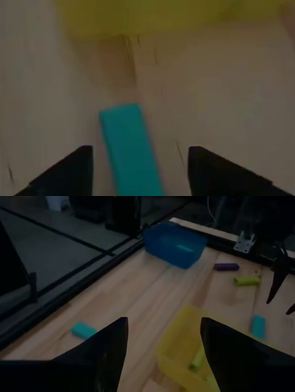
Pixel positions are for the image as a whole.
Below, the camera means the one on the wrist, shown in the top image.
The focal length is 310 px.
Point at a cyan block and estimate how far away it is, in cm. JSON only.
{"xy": [130, 154], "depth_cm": 17.3}
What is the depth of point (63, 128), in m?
0.190
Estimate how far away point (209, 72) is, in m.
0.203
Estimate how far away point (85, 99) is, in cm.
19.6
